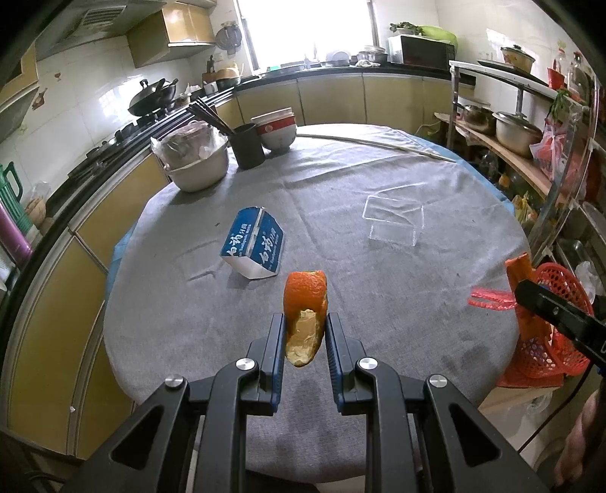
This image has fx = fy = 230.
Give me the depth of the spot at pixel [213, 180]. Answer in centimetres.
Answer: 50.8 cm
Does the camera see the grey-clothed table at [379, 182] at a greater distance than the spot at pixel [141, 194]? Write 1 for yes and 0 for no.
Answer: 0
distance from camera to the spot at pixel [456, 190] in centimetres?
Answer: 36.4 cm
